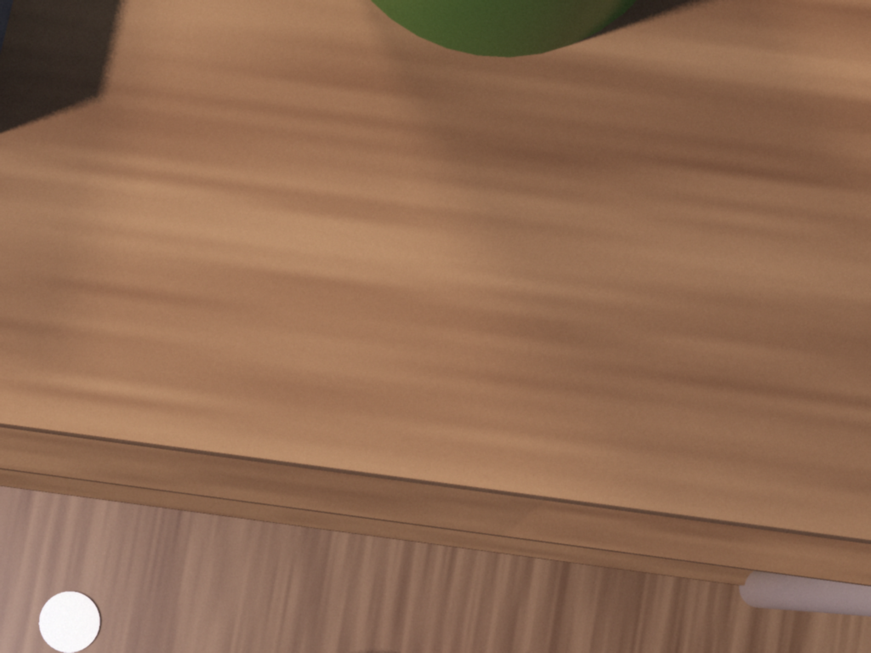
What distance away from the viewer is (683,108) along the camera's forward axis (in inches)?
13.71

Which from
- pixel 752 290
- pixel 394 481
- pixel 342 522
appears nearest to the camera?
pixel 752 290

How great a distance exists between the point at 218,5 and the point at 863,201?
0.363ft

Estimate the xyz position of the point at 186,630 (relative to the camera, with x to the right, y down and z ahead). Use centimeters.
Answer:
(-10.4, 12.8, 89.2)

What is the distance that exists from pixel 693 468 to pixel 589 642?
56.2 cm

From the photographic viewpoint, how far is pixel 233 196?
346 mm

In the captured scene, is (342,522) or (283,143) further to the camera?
(342,522)

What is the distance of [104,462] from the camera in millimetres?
613

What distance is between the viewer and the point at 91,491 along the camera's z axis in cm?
88.3

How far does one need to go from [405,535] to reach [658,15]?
0.552 meters

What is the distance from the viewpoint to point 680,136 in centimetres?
34.8

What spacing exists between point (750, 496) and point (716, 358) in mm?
23

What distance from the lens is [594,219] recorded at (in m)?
0.346

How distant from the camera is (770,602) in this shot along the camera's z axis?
826 mm

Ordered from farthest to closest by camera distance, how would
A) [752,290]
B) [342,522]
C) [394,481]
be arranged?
[342,522]
[394,481]
[752,290]

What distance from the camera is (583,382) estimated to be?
34.3 cm

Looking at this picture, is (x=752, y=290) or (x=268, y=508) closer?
(x=752, y=290)

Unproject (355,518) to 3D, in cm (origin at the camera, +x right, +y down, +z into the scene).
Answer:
(-3.3, 8.0, 88.3)

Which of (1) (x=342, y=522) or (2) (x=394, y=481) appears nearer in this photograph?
(2) (x=394, y=481)

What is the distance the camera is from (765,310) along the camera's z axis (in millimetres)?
344

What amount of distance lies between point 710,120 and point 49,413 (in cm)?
11.7

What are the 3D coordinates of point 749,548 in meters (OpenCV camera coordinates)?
(0.090, 0.064, 0.611)

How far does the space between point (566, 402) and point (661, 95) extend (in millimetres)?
53
